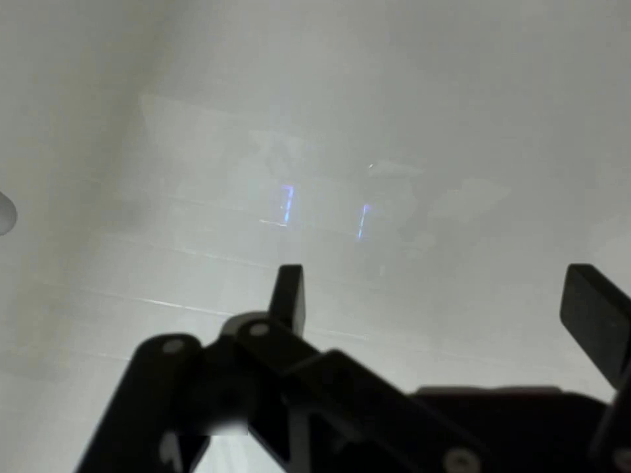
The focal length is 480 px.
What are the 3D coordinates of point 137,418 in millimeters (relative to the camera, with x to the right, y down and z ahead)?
(-32, 32, 88)

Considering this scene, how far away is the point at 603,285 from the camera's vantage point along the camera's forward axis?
0.446 feet

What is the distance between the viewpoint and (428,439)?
2.84 inches

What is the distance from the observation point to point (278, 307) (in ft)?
0.424

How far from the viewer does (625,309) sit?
123mm

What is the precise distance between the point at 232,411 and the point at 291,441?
21 millimetres

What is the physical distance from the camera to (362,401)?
0.084 meters

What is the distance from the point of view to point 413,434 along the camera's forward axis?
74 millimetres

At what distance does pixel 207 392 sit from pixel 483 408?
6.0 centimetres

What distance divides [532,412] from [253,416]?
6.3 centimetres

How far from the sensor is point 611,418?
0.075 m

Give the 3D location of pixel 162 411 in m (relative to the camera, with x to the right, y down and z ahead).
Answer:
(-0.028, 0.032, 0.089)

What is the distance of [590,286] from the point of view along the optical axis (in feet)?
0.455

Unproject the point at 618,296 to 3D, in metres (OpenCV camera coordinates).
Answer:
(0.085, 0.017, 0.129)

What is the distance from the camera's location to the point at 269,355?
106mm
